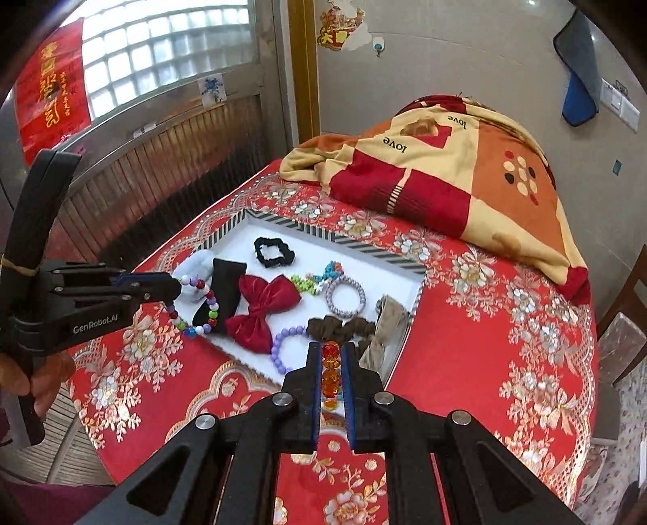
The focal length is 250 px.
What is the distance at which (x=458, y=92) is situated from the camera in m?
0.475

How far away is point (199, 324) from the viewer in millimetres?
290

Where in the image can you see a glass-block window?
[161, 44]

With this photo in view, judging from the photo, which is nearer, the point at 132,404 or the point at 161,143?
the point at 132,404

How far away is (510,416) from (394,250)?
1.020ft

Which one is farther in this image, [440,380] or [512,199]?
[512,199]

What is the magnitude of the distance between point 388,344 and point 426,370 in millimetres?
59

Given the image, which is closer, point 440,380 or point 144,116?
point 440,380

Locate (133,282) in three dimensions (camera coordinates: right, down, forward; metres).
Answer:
(-0.140, -0.002, 0.143)

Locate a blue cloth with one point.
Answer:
(578,81)

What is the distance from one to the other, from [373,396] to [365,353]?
0.607 ft

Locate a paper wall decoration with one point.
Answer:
(337,28)

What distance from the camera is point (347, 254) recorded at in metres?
0.387

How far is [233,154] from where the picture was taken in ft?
2.019

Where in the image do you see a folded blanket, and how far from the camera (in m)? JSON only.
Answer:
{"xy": [464, 170], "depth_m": 0.421}

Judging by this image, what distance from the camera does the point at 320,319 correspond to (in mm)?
296

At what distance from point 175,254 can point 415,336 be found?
0.437 metres

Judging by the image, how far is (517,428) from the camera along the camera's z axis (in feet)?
0.675

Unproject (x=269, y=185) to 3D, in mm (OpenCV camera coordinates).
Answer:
(-134, -238, 548)

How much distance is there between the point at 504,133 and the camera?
442 mm

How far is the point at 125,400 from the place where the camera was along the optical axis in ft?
0.780
